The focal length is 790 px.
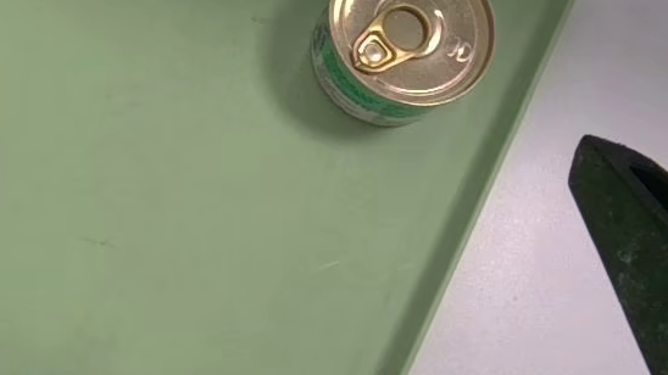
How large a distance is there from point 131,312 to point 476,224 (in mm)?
145

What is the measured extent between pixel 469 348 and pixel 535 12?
0.151m

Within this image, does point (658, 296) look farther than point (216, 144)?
No

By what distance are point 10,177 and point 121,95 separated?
0.053 meters

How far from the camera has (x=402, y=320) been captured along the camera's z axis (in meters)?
0.316

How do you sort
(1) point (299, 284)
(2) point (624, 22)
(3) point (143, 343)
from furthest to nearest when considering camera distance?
(2) point (624, 22) > (1) point (299, 284) > (3) point (143, 343)

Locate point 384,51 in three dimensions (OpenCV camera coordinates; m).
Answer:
(0.018, -0.051, 0.299)

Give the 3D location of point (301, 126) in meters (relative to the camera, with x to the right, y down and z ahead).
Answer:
(-0.014, -0.025, 0.320)

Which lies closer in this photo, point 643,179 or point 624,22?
point 643,179

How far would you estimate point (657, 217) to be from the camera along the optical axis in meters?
0.106

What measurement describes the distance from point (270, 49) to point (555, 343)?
0.167 meters

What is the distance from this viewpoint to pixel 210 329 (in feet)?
0.963

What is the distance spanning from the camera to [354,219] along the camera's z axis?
31.9 centimetres

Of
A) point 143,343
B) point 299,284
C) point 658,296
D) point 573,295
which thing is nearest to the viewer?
point 658,296

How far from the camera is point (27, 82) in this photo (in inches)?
11.52

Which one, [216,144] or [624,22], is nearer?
[216,144]

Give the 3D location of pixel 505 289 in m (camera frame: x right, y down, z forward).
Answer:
(0.068, 0.041, 0.333)

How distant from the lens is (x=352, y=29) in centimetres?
29.8

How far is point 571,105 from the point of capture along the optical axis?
35.9 centimetres

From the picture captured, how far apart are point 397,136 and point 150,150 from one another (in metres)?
0.102

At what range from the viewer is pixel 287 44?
325 millimetres

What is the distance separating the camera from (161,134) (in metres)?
0.303
